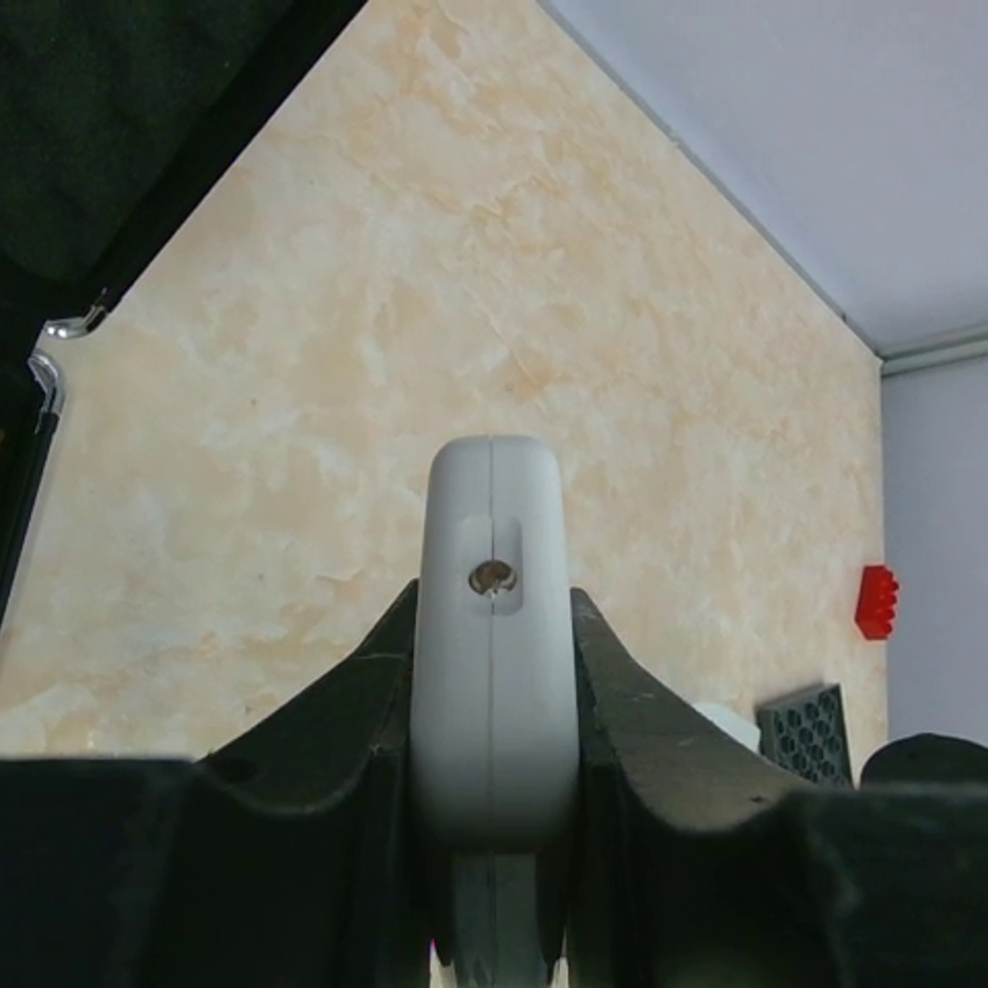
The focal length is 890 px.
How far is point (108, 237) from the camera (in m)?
0.262
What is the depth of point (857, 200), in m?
0.763
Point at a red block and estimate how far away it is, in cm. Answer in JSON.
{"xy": [877, 595], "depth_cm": 81.8}
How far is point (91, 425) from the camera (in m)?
0.321
